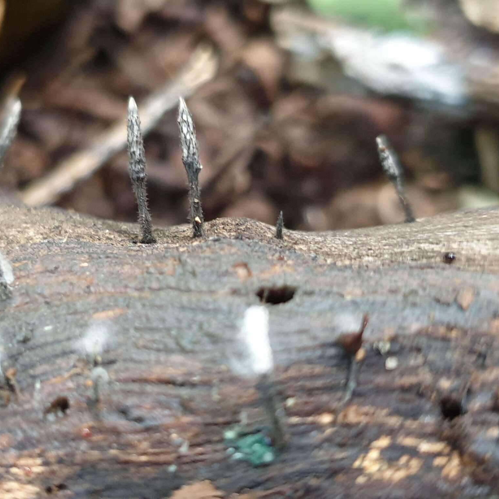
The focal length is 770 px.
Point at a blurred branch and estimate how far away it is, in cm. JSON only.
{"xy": [118, 130], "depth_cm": 28.5}
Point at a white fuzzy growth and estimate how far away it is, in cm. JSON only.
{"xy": [254, 344], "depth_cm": 12.1}
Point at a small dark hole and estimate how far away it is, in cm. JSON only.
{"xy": [276, 294], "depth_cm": 12.9}
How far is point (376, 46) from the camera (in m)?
0.274
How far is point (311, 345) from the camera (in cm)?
12.2
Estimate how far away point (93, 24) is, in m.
0.306
